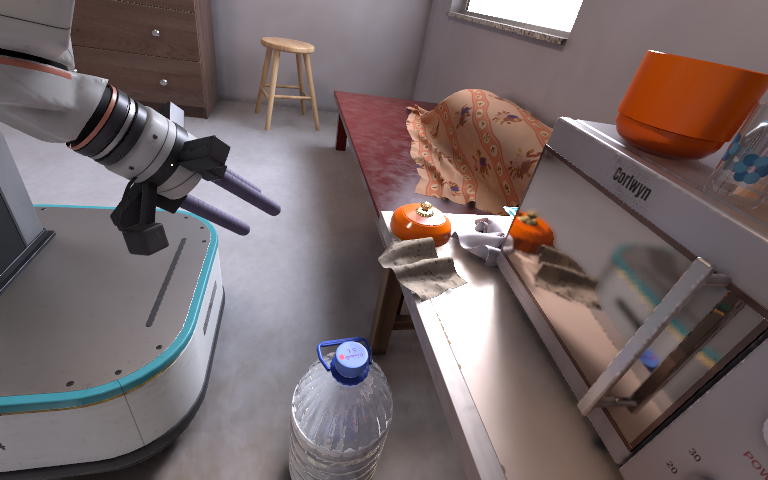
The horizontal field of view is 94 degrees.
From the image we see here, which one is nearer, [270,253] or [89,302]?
[89,302]

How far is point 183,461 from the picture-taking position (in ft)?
2.185

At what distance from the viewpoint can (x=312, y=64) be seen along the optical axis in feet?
7.926

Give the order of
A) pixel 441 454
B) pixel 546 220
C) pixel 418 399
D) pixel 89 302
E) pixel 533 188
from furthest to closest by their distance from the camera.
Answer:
pixel 418 399
pixel 441 454
pixel 89 302
pixel 533 188
pixel 546 220

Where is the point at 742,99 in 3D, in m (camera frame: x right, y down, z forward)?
(0.336, -0.132, 0.339)

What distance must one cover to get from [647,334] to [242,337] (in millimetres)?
851

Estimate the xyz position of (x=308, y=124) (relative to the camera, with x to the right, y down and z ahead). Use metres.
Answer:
(-0.483, -0.738, 2.313)

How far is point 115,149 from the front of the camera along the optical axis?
301 mm

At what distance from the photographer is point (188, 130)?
1.917m

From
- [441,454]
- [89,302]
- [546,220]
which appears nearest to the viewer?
[546,220]

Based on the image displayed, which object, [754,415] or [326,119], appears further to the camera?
[326,119]

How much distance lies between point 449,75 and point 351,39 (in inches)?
30.01

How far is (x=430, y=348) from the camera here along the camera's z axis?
0.477m

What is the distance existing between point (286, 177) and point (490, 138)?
0.944 meters

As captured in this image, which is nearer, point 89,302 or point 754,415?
point 754,415

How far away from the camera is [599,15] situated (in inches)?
42.06

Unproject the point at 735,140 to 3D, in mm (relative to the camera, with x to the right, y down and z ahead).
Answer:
(290, -82, 299)

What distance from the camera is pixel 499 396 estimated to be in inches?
16.93

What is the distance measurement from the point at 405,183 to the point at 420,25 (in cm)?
181.9

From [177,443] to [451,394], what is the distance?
0.580m

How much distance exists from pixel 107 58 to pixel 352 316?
1.895 meters

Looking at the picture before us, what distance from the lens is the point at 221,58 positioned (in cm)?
229.3

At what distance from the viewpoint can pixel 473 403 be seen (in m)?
0.416
